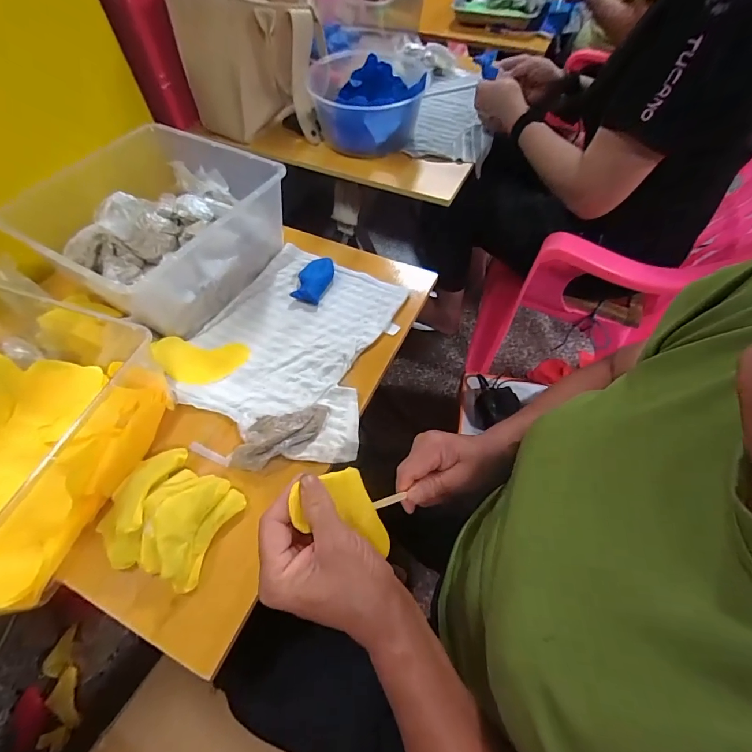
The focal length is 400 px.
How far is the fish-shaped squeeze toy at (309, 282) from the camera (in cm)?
63.8
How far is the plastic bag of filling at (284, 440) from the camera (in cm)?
49.8
